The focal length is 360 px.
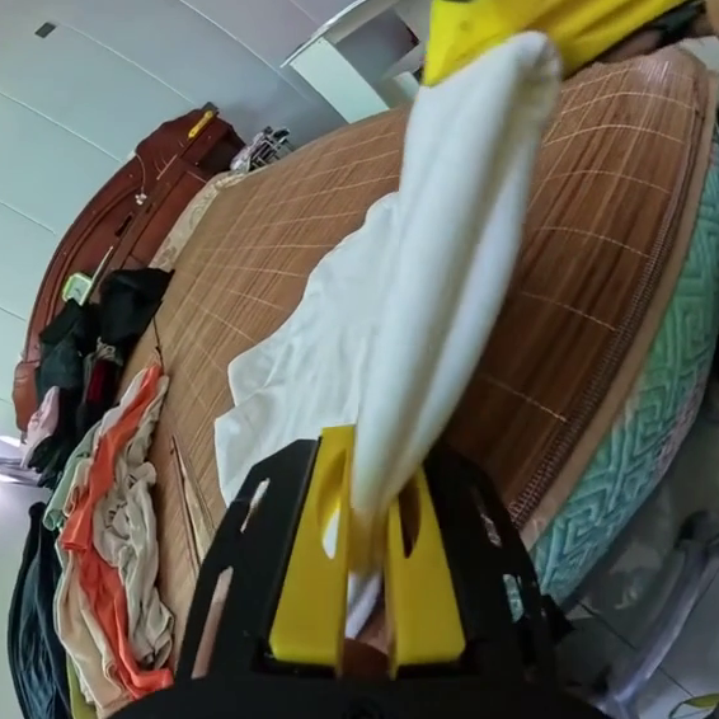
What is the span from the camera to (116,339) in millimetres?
1711

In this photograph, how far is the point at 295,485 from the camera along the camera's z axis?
9.0 cm

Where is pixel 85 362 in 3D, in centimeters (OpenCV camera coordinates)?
(-147.1, -5.6, 162.7)

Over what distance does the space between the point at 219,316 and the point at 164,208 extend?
1923mm

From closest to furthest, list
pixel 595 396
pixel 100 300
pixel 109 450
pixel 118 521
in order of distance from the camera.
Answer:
pixel 595 396 < pixel 118 521 < pixel 109 450 < pixel 100 300

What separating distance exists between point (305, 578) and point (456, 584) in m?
0.03

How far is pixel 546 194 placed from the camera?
284 mm

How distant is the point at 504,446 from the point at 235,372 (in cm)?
43.3

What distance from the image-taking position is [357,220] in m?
0.58

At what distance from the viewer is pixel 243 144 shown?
2420 millimetres

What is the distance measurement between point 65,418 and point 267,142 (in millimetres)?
2014

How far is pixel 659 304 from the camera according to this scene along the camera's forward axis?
18.7 cm

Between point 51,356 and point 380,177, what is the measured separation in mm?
1893

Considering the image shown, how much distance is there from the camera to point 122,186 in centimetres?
212.6

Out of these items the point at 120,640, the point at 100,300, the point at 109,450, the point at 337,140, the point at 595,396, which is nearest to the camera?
the point at 595,396

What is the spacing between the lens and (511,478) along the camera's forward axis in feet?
0.63

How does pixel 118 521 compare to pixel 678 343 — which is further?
pixel 118 521

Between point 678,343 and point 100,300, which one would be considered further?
point 100,300

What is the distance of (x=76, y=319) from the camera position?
66.31 inches

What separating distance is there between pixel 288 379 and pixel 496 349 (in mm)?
256

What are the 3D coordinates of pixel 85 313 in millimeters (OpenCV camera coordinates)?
(-1560, -345, 1738)

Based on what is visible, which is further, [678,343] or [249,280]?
[249,280]

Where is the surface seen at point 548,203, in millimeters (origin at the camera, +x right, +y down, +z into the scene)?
(159, -141, 277)
